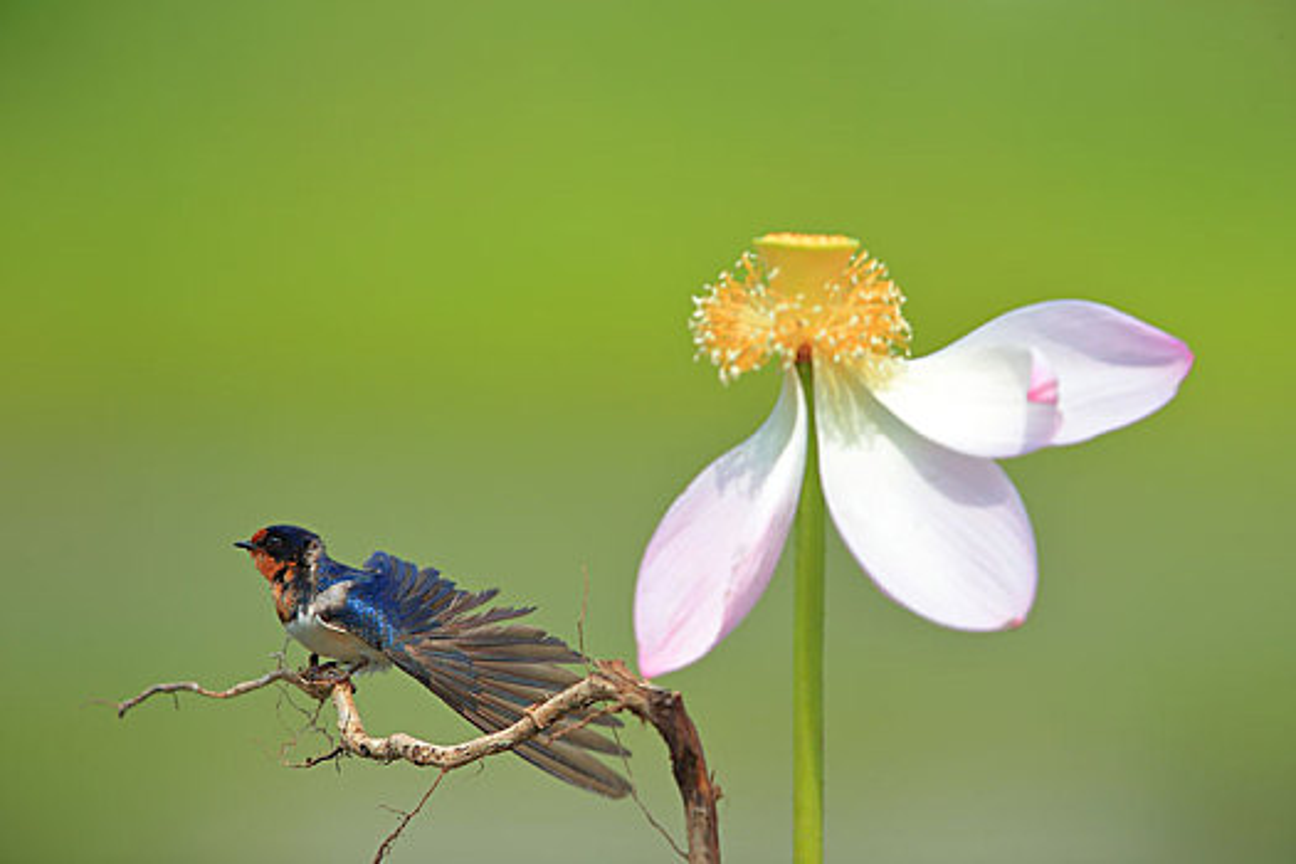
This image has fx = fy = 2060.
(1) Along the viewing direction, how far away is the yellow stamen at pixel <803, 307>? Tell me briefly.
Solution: The range from the camera to the yellow stamen at pixel <803, 307> is 70.0 cm.
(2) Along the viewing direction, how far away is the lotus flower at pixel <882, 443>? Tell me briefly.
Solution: The range from the camera to the lotus flower at pixel <882, 443> is 68.2 cm.
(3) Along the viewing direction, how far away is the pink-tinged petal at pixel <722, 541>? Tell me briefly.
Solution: The range from the camera to the pink-tinged petal at pixel <722, 541> is 64.5 cm.
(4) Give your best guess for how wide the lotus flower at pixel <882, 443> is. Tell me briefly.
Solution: The breadth of the lotus flower at pixel <882, 443> is about 17.5 cm.
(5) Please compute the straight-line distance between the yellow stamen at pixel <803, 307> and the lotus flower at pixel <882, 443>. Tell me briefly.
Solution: The yellow stamen at pixel <803, 307> and the lotus flower at pixel <882, 443> are 5.6 cm apart.
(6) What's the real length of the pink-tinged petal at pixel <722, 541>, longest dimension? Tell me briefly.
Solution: Lengthwise, the pink-tinged petal at pixel <722, 541> comes in at around 10.4 cm.
